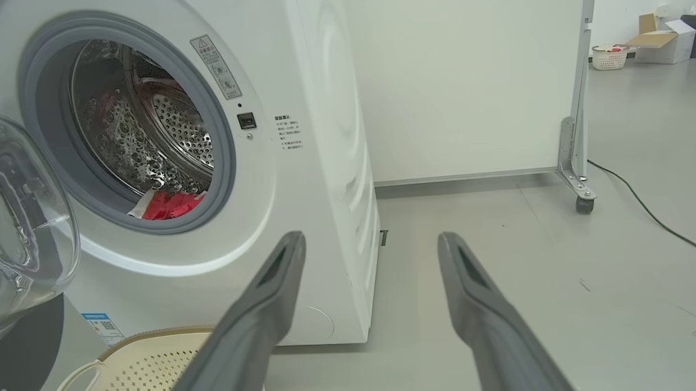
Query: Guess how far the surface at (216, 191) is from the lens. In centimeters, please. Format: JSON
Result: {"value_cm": 51.8}
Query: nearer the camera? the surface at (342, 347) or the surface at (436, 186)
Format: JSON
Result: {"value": "surface at (342, 347)"}
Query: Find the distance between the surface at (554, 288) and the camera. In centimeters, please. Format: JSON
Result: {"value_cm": 70.5}
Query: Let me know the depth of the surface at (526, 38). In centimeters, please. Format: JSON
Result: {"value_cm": 90.0}
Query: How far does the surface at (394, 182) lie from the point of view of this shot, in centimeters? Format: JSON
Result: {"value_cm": 113.5}
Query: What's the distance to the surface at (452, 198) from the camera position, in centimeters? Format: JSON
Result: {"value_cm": 114.9}
